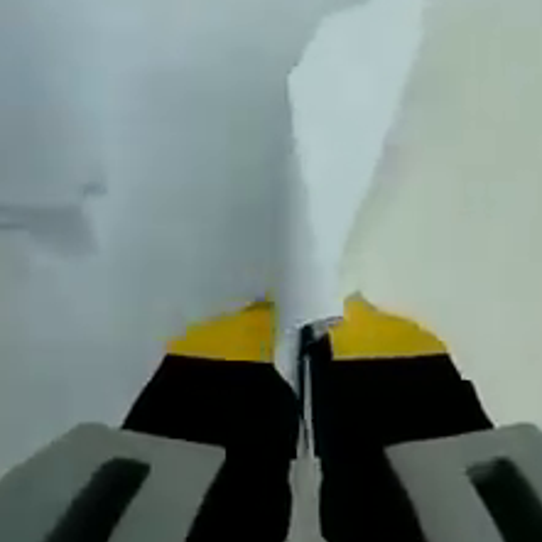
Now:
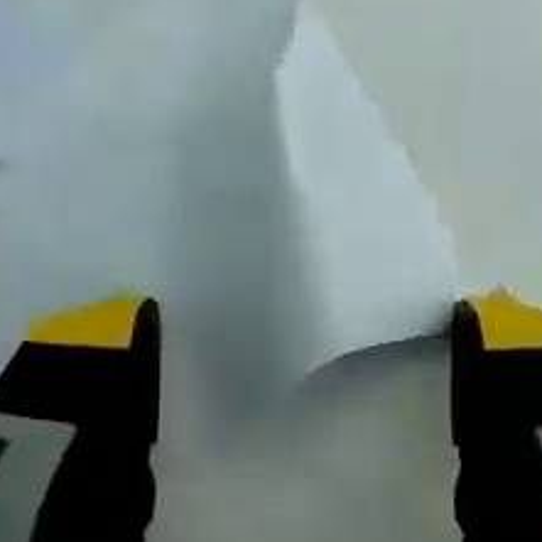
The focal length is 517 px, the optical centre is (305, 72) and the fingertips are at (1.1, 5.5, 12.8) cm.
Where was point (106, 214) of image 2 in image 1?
[217, 236]
